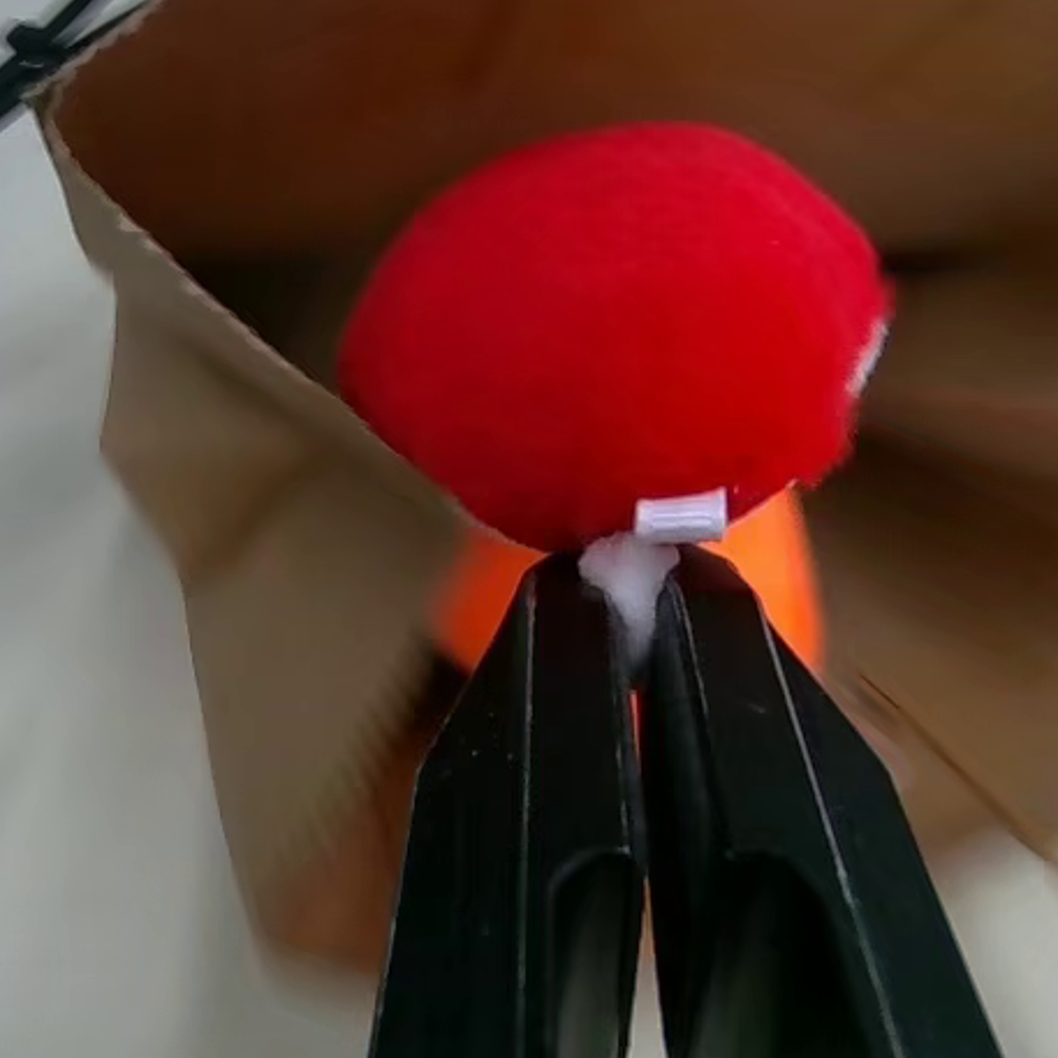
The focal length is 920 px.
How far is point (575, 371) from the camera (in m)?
0.084
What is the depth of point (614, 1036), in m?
0.065
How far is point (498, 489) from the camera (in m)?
0.089
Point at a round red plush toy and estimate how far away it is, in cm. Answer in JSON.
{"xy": [610, 318], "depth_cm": 8.3}
